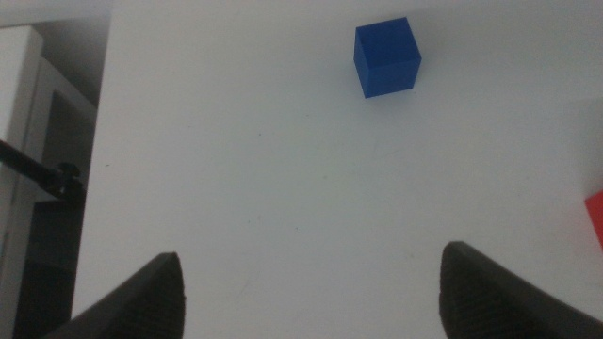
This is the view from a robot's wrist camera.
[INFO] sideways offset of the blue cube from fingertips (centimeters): right: 7.7
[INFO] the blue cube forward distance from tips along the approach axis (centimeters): 31.4
